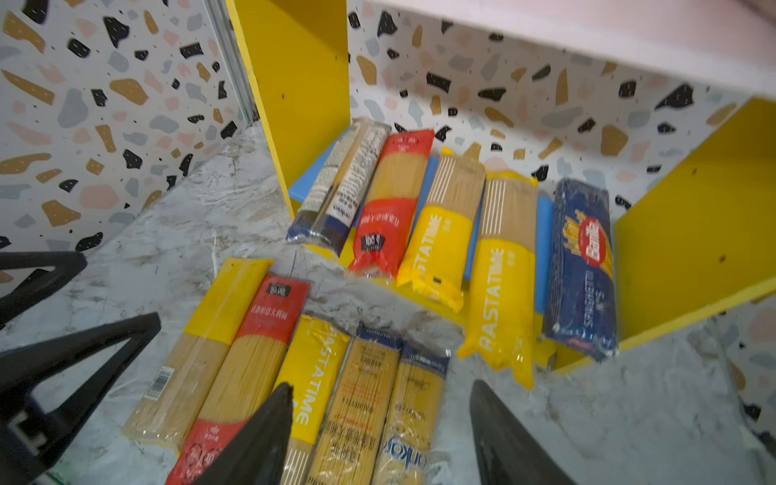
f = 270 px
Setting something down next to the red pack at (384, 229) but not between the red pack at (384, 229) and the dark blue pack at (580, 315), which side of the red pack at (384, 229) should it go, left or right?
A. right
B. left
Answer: B
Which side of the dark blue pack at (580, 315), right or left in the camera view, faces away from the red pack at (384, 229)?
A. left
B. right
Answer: B
